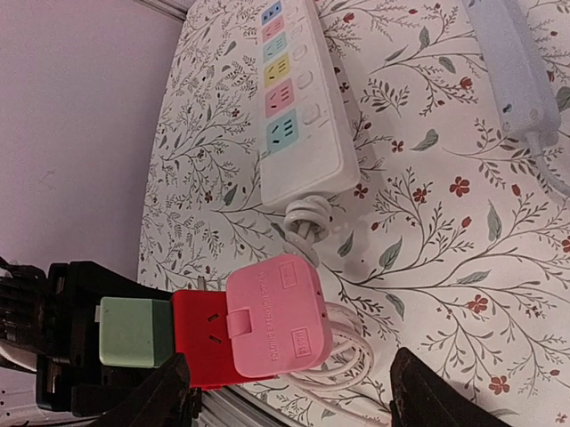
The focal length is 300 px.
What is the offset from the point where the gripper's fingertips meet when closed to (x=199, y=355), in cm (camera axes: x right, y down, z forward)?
(-5.0, 2.8, 6.1)

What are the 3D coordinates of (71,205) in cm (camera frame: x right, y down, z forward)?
(-42.6, -1.2, 50.1)

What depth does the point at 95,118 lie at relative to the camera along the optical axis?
52.0cm

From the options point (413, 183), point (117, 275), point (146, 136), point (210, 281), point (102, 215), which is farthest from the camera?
point (146, 136)

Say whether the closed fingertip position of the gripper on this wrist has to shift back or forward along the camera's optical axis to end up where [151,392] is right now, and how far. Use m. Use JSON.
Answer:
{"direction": "back", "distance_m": 0.027}

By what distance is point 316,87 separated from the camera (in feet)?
0.770

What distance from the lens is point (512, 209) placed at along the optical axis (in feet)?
0.623

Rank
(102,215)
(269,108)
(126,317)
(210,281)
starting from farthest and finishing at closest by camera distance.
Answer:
(102,215) → (210,281) → (269,108) → (126,317)

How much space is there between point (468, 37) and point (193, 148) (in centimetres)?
41.4

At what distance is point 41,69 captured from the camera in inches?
16.21

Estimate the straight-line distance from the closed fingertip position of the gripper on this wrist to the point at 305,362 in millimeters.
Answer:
50

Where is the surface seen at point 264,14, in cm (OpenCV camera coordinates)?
(-2.7, -25.5, 33.5)

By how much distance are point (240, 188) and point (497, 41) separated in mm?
327

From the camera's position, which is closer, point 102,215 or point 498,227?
point 498,227

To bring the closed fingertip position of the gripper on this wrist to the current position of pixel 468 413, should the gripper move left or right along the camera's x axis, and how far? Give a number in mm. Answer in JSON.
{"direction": "right", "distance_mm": 41}

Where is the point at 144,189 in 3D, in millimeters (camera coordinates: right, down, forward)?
(-313, -49, 622)

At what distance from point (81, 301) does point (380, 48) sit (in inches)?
13.55

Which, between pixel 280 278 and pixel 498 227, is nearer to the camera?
pixel 280 278

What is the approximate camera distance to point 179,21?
63.1cm

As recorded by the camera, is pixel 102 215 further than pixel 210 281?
Yes

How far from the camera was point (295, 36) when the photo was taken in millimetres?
276

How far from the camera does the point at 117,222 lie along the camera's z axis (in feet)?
1.899

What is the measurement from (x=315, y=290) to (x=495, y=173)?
6.82 inches

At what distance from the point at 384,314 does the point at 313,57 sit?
0.239m

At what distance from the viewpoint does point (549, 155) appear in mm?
172

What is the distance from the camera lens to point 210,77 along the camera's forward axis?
0.468 metres

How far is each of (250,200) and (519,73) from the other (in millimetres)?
314
